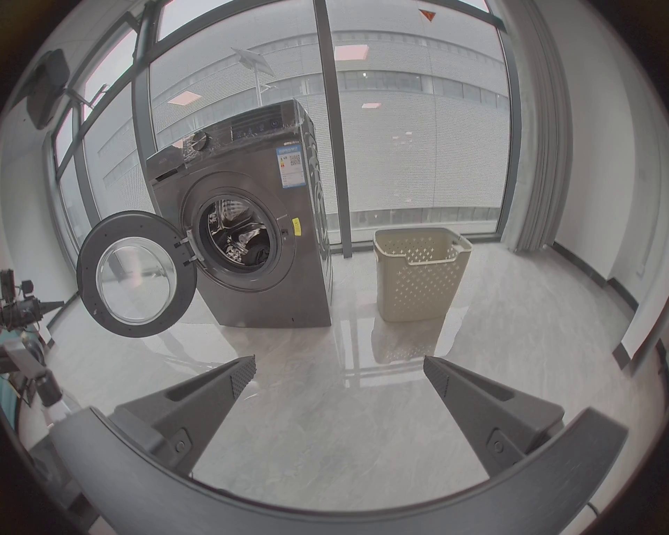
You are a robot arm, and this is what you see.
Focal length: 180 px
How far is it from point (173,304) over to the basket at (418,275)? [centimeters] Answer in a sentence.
A straight line from point (173,304) to the basket at (418,275) would be 91.5 centimeters long.
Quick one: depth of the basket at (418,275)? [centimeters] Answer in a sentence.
The z-distance from the camera to the basket at (418,275) is 62.0 centimeters.
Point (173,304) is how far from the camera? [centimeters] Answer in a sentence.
In this image, the depth of point (173,304) is roughly 52.6 centimeters.
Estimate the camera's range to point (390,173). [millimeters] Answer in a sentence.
Looking through the camera, point (390,173) is about 1099 millimeters away.
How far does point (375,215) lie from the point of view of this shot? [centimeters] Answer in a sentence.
Relative to the camera, point (375,215) sits at a depth of 128.3 centimeters.
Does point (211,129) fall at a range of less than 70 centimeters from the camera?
Yes.
